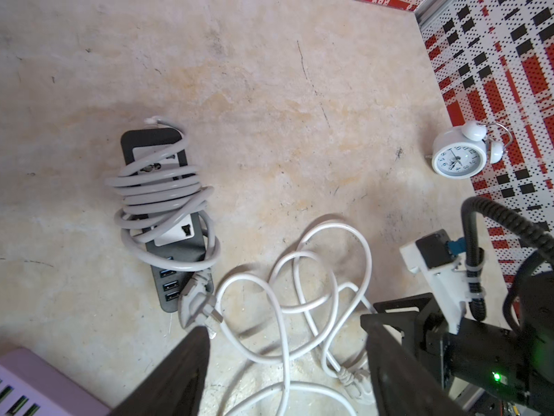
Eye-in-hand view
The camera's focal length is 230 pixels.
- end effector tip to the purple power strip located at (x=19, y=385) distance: 22.7 centimetres
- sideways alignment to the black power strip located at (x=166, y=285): Left 11.3 centimetres
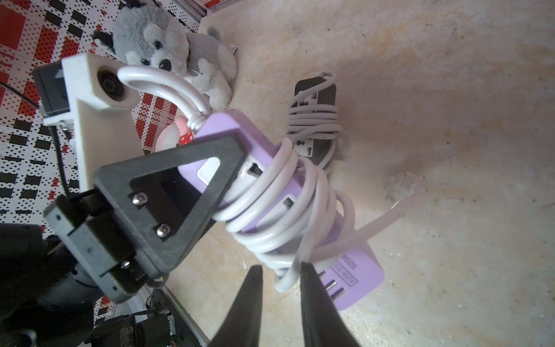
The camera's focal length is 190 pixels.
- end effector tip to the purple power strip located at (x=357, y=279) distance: 7.1 centimetres
